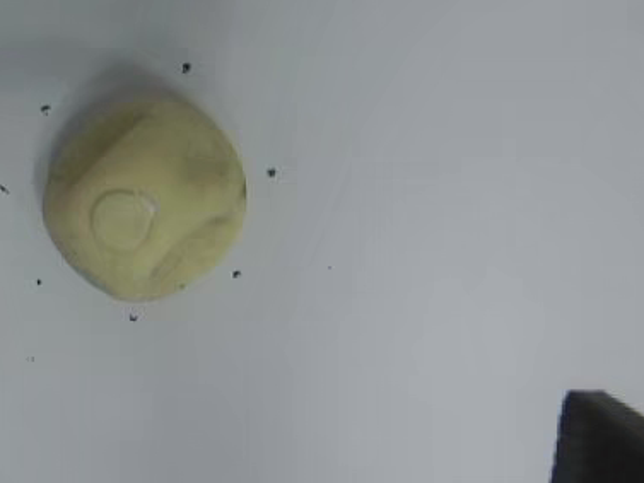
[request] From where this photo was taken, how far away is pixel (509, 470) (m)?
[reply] About 0.303 metres from the camera.
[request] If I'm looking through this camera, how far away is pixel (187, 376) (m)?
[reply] Approximately 0.288 metres.
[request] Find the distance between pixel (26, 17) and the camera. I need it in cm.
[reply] Approximately 26.6 centimetres.
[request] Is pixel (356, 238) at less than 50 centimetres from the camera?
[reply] Yep
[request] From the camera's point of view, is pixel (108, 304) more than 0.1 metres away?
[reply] Yep
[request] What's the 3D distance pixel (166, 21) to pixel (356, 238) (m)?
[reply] I get 0.092 metres.
